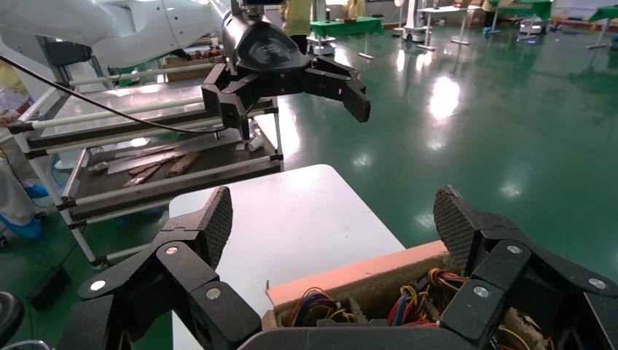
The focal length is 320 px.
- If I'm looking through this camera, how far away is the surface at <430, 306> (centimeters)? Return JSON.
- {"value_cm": 41.0}
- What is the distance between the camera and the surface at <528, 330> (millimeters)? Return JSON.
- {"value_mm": 375}
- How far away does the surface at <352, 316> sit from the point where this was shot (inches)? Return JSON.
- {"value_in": 15.9}
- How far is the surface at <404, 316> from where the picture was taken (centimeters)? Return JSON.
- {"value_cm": 38.6}
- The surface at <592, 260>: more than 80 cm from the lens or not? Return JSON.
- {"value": true}
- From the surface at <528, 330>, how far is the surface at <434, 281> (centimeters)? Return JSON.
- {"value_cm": 11.5}
